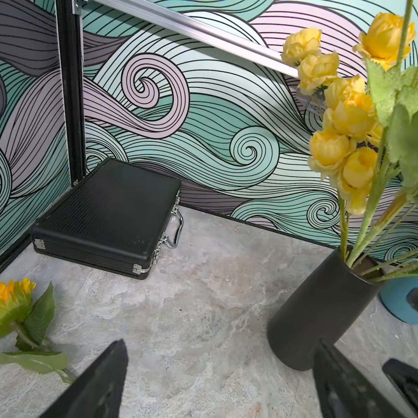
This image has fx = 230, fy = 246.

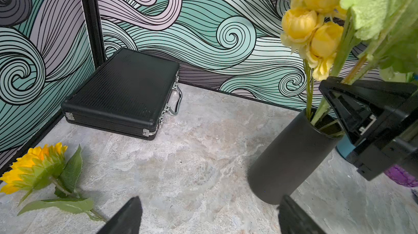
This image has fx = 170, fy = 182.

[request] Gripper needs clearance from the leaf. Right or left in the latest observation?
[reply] right
